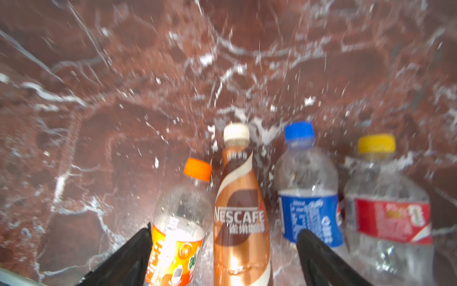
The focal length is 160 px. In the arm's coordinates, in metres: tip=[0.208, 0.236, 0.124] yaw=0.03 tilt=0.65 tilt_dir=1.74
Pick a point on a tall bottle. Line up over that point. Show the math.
Tall bottle: at (241, 233)
Spot straight below the gripper: (227, 212)
Error right in the picture ≈ 0.013 m
Error up in the picture ≈ -0.017 m
Picture right, in the arm's axes = (cos(yaw), sin(yaw)) = (cos(0.03), sin(0.03)) = (1.000, 0.030)
Picture up, in the arm's axes = (-sin(yaw), cos(yaw)) = (-0.030, 1.000)
Move = error right × picture right + error up × picture up = 0.013 × (1.000, 0.030) + (-0.017) × (-0.030, 1.000) = (0.014, -0.017) m
New position = tip + move = (0.208, 0.236) + (0.014, -0.017) = (0.222, 0.219) m
Length of the move = √(0.014² + (-0.017)²) = 0.022 m
Lined up already (within 0.02 m)? 0.022 ≥ 0.02, so no
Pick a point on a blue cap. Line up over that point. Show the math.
Blue cap: at (300, 130)
Spot straight below the gripper: (227, 212)
Error right in the picture ≈ 0.079 m
Error up in the picture ≈ 0.076 m
Picture right, in the arm's axes = (cos(yaw), sin(yaw)) = (cos(0.03), sin(0.03)) = (1.000, 0.030)
Picture up, in the arm's axes = (-sin(yaw), cos(yaw)) = (-0.030, 1.000)
Move = error right × picture right + error up × picture up = 0.079 × (1.000, 0.030) + 0.076 × (-0.030, 1.000) = (0.077, 0.078) m
New position = tip + move = (0.208, 0.236) + (0.077, 0.078) = (0.285, 0.314) m
Length of the move = √(0.077² + 0.078²) = 0.110 m
Lined up already (within 0.02 m)? 0.110 ≥ 0.02, so no
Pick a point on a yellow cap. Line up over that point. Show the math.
Yellow cap: at (378, 143)
Spot straight below the gripper: (227, 212)
Error right in the picture ≈ 0.158 m
Error up in the picture ≈ 0.061 m
Picture right, in the arm's axes = (cos(yaw), sin(yaw)) = (cos(0.03), sin(0.03)) = (1.000, 0.030)
Picture up, in the arm's axes = (-sin(yaw), cos(yaw)) = (-0.030, 1.000)
Move = error right × picture right + error up × picture up = 0.158 × (1.000, 0.030) + 0.061 × (-0.030, 1.000) = (0.156, 0.066) m
New position = tip + move = (0.208, 0.236) + (0.156, 0.066) = (0.364, 0.302) m
Length of the move = √(0.156² + 0.066²) = 0.169 m
Lined up already (within 0.02 m)? 0.169 ≥ 0.02, so no
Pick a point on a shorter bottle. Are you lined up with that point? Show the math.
Shorter bottle: at (183, 217)
Spot straight below the gripper: (227, 212)
Error right in the picture ≈ -0.043 m
Error up in the picture ≈ -0.005 m
Picture right, in the arm's axes = (cos(yaw), sin(yaw)) = (cos(0.03), sin(0.03)) = (1.000, 0.030)
Picture up, in the arm's axes = (-sin(yaw), cos(yaw)) = (-0.030, 1.000)
Move = error right × picture right + error up × picture up = -0.043 × (1.000, 0.030) + (-0.005) × (-0.030, 1.000) = (-0.043, -0.006) m
New position = tip + move = (0.208, 0.236) + (-0.043, -0.006) = (0.165, 0.230) m
Length of the move = √((-0.043)² + (-0.006)²) = 0.043 m
Lined up (within 0.02 m)? 0.043 ≥ 0.02, so no
